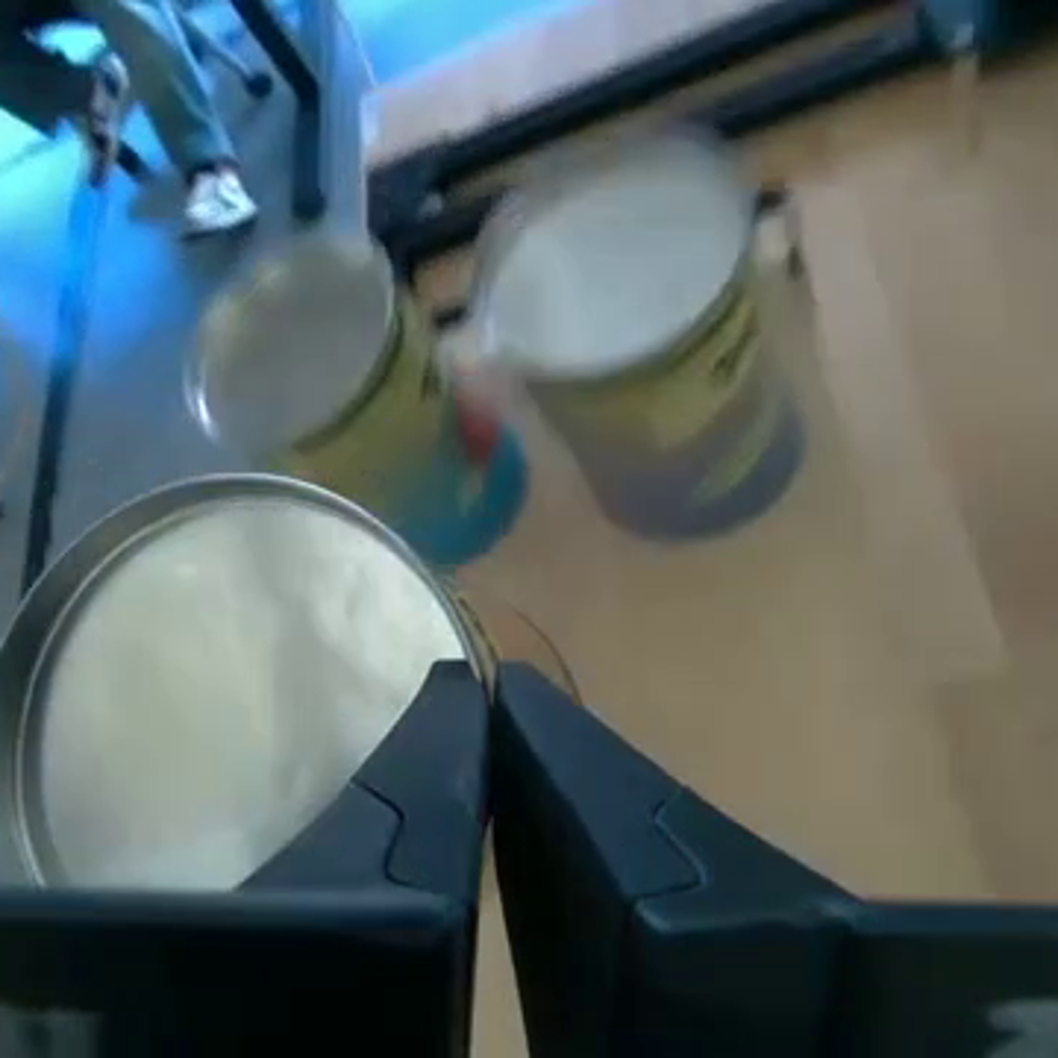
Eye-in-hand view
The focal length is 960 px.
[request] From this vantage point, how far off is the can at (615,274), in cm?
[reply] roughly 21.9 cm
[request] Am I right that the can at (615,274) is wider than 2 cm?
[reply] yes
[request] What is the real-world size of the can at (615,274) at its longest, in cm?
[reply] roughly 10.8 cm
